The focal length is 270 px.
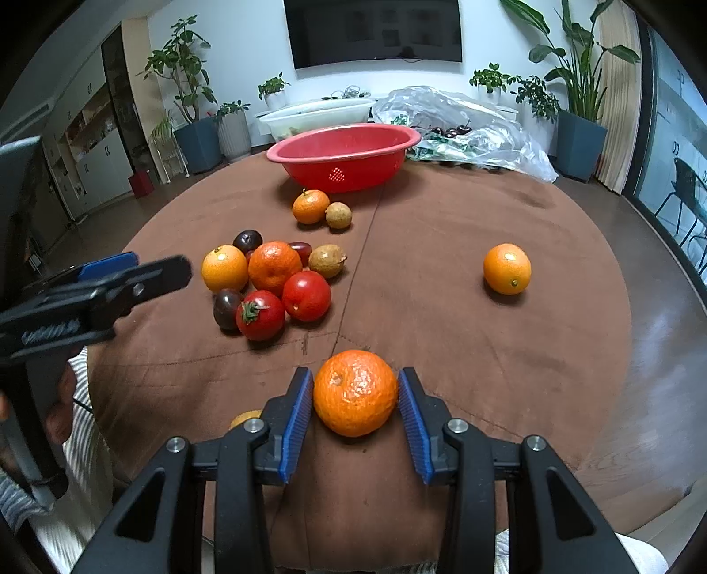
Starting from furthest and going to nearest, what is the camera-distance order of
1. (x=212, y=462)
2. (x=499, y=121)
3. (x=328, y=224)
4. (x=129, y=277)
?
(x=499, y=121), (x=328, y=224), (x=129, y=277), (x=212, y=462)

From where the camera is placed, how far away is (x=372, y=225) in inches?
9.84

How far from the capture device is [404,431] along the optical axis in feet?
0.408

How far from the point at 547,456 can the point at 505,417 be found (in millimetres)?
71

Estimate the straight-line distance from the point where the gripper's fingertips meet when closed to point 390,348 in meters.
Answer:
0.037

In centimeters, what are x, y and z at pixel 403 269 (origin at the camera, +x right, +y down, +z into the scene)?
(3.7, -2.9, 20.4)

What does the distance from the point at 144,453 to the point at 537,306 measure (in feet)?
0.954

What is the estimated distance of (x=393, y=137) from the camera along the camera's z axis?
0.335 metres

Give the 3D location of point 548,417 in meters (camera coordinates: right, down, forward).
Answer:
(0.108, 0.062, 0.114)

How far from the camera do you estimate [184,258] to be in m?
0.129

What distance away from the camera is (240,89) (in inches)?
68.09

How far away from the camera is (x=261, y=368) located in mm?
157

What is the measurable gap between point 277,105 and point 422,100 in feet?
6.909

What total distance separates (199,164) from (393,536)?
2.980 m

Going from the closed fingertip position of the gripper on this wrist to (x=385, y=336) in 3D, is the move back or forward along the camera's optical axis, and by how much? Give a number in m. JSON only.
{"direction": "forward", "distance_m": 0.036}

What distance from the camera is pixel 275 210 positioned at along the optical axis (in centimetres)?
29.6

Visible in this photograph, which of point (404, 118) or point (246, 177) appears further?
point (246, 177)

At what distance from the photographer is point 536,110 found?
1.227 metres

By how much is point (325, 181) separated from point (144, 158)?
349.3cm

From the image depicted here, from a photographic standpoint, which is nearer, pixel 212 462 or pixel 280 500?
pixel 212 462

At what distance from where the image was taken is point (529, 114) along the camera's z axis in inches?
51.36

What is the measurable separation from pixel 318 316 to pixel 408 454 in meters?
0.098

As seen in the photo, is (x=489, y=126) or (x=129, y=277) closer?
(x=129, y=277)

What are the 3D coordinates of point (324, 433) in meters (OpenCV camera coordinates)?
(-0.016, 0.065, 0.128)

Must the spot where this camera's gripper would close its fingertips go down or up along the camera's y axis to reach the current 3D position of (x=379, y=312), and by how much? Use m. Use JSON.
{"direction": "up", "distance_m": 0.033}

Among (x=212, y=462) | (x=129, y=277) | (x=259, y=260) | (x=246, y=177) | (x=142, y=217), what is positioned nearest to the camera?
(x=212, y=462)

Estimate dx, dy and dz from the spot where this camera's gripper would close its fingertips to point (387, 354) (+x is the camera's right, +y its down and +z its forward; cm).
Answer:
(1.8, -0.9, 2.7)
